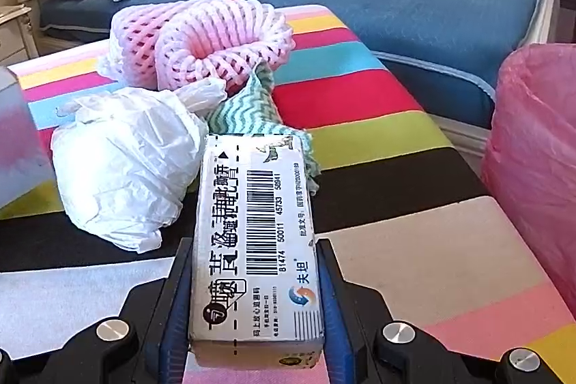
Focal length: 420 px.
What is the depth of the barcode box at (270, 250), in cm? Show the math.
True size ~ 3.4 cm
Opposite edges: (192, 247), (315, 252)
Apparent size = sqrt((315 - 192)**2 + (252 - 247)**2) = 123 px
Distance = focal length * true size / apparent size = 420 * 3.4 / 123 = 11.6 cm
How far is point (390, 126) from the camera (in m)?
0.26
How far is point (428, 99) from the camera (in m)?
0.78
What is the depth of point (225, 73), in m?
0.25
